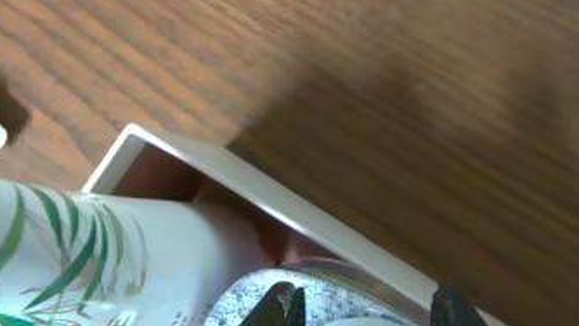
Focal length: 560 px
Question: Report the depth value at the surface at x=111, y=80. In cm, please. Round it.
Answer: 26 centimetres.

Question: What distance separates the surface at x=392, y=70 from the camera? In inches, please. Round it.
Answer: 10 inches.

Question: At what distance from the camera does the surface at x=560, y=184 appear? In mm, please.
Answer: 228 millimetres.

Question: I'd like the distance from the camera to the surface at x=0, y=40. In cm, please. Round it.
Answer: 27 centimetres.

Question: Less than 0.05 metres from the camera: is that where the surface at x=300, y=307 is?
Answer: Nope.

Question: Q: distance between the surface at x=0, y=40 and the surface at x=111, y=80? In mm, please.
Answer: 57 millimetres.

